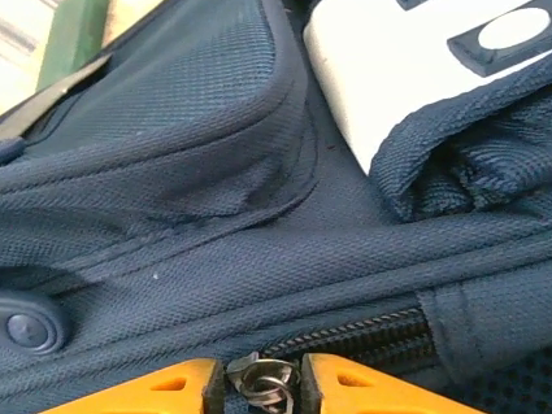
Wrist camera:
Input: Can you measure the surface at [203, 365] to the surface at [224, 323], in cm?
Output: 1 cm
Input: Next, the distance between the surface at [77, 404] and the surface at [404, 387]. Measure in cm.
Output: 5 cm
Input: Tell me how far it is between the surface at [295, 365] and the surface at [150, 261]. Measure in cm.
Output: 3 cm
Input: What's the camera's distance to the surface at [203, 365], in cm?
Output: 9 cm
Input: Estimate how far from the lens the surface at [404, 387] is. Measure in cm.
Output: 8 cm
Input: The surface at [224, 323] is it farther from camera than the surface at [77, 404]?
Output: yes
